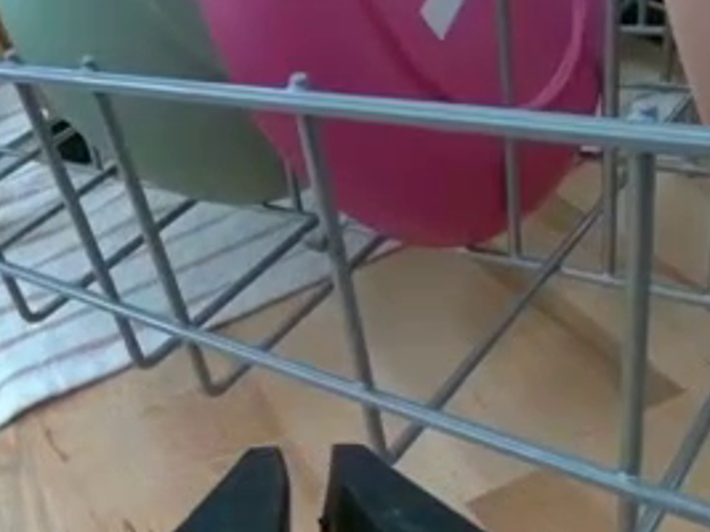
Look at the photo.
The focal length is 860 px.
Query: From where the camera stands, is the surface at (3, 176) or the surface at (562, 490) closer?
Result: surface at (562, 490)
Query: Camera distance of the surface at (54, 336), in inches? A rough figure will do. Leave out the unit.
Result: 15
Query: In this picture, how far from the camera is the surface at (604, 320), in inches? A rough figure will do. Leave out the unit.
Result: 13
